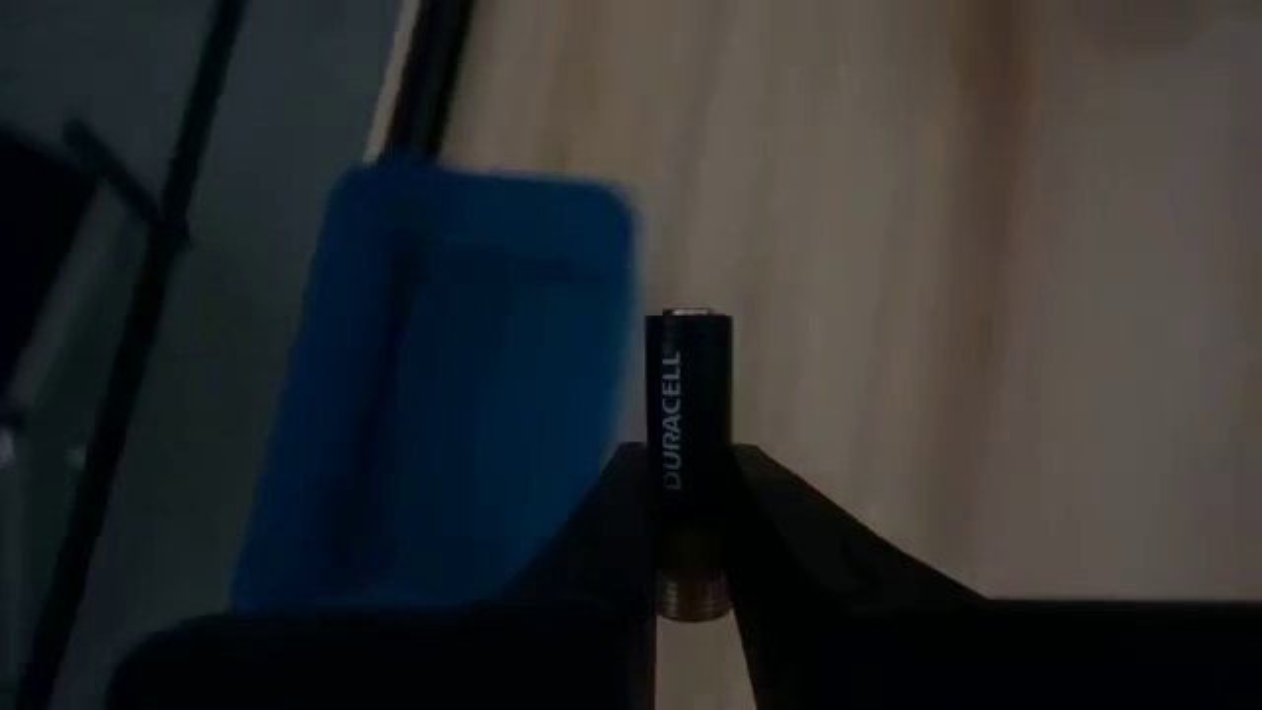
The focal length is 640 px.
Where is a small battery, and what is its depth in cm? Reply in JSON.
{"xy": [691, 332], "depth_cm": 9.4}
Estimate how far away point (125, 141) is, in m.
1.366
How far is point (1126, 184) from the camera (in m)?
0.264
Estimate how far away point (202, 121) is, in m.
1.347
